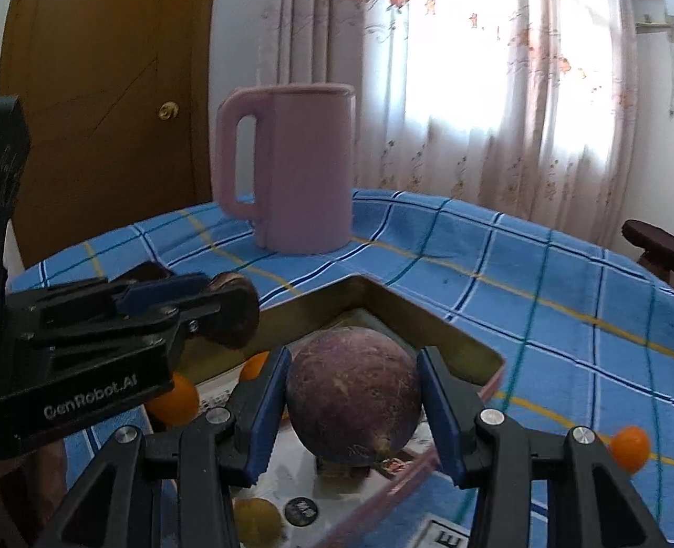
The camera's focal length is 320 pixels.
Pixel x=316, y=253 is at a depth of 41.5 centimeters.
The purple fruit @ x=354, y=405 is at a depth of 8.7 centimeters.
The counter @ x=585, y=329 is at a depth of 26.4 centimeters.
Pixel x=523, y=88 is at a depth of 100.1 centimeters.
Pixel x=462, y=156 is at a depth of 112.9 centimeters.
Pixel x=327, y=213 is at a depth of 40.2 centimeters.
